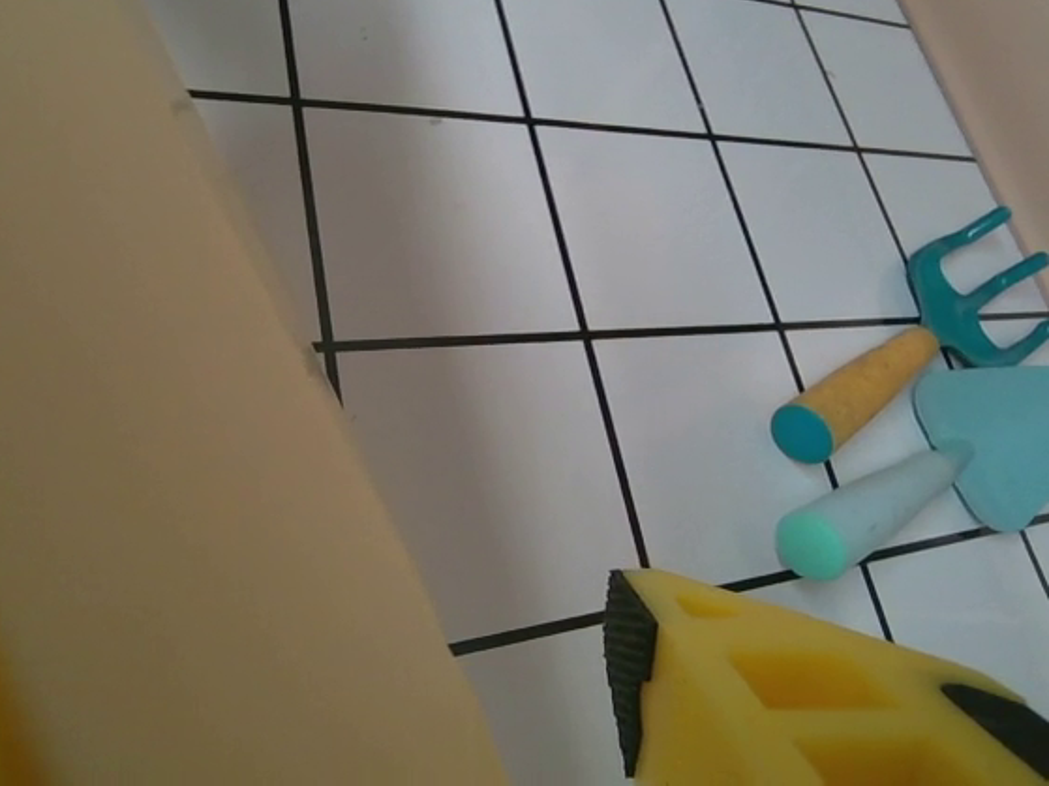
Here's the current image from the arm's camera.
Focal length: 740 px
Prompt: If the camera had to dodge the pale blue plastic trowel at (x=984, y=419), which way should it dodge, right or left?
Response: Left

Prompt: A list of the two items meant to run from left to right was accidentally written right to left. Which item heads that mistaken list, the pale blue plastic trowel or the wooden handle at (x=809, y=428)?
Response: The pale blue plastic trowel

Prompt: To slide the wooden handle away from the centre of the photo, which side of it should you push on, left or right?
Response: Left

